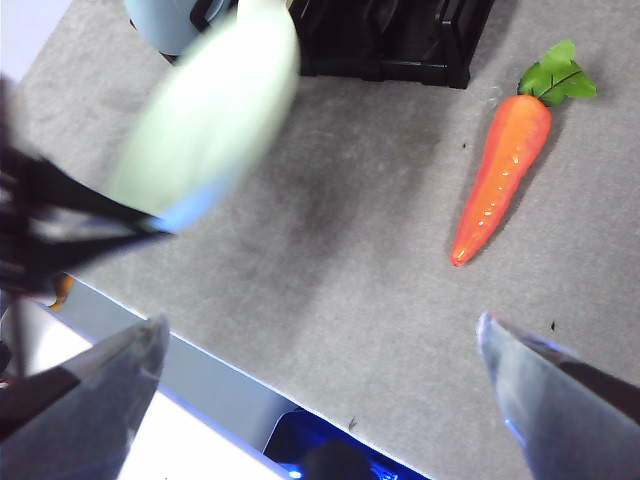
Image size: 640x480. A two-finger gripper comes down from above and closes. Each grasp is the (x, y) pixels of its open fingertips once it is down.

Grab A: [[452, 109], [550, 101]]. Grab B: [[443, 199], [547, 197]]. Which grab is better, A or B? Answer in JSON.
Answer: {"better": "B", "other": "slips"}

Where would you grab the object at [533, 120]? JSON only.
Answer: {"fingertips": [[463, 181], [530, 200]]}

